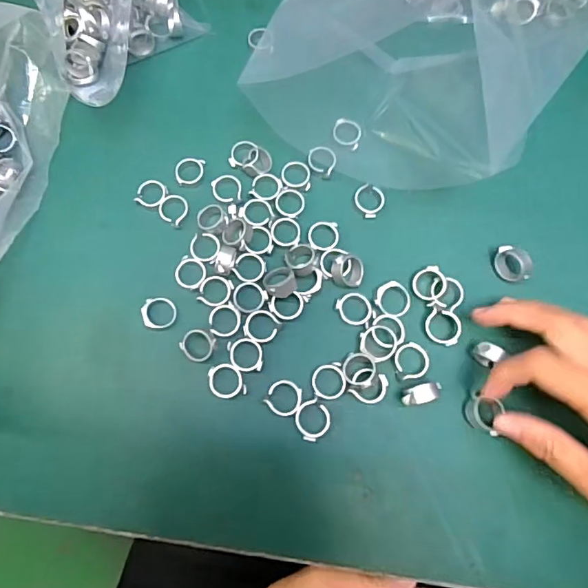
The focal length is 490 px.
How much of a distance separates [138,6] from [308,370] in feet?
1.005

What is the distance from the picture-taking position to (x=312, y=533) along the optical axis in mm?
306

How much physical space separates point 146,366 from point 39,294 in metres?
0.090

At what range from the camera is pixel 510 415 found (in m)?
0.291

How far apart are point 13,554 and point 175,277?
38.99 inches

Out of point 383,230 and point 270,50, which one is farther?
point 383,230

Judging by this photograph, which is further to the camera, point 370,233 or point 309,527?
point 370,233

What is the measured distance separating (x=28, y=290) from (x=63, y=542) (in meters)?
0.930

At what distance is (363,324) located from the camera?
328mm

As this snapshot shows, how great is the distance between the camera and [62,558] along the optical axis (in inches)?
40.28

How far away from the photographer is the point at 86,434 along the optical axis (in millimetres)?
311

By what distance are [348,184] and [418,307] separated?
9.7cm

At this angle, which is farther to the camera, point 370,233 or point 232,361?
point 370,233

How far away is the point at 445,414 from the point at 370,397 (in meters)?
0.046

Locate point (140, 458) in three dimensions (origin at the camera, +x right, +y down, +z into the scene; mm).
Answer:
(-97, 101, 309)

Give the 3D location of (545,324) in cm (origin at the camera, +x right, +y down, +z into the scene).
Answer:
(13.4, 1.4, 28.9)

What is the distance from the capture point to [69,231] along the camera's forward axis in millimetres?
328

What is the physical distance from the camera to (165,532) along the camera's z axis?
0.300 metres

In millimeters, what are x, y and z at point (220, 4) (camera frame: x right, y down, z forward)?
(-62, -248, 389)

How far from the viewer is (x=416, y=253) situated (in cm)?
34.9

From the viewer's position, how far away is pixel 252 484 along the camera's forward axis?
304 mm
